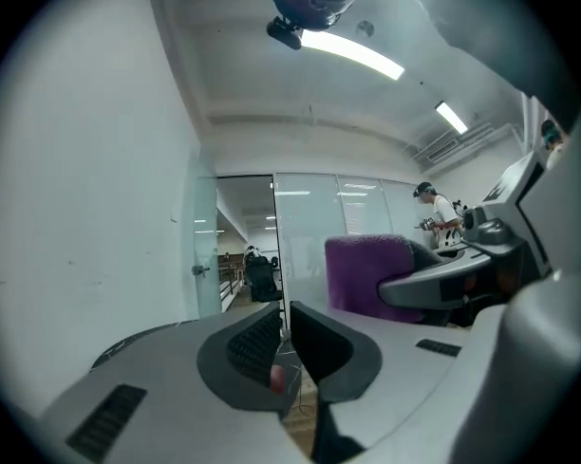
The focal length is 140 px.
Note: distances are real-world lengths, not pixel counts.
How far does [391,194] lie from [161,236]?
12.329 ft

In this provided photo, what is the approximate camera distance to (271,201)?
2.617 meters

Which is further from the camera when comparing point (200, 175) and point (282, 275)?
point (282, 275)

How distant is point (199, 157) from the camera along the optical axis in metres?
1.389

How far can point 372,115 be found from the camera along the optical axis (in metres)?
2.159

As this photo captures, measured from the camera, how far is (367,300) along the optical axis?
0.126 m

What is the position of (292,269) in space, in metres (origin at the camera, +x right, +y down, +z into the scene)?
(0.036, 0.546, 2.013)

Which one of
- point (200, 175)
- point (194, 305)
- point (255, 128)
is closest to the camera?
point (194, 305)

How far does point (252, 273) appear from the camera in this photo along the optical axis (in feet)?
8.182

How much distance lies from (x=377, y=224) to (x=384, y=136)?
221.4 centimetres

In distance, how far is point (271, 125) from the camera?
2.293 m

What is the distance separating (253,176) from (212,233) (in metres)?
1.056

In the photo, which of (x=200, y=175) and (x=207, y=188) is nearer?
(x=200, y=175)

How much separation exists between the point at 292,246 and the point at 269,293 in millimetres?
972

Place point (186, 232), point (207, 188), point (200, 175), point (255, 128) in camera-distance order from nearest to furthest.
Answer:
point (186, 232) < point (200, 175) < point (207, 188) < point (255, 128)

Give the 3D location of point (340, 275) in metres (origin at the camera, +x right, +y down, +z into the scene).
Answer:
(0.055, 0.047, 0.148)

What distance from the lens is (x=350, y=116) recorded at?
2224 mm

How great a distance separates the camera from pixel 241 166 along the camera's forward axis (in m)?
2.041

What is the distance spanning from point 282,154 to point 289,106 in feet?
2.831

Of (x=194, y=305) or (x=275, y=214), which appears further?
(x=275, y=214)

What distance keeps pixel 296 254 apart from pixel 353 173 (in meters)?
1.908

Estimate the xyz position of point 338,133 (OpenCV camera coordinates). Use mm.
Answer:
(1020, -2080, 2613)

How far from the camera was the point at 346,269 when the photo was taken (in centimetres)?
14.4
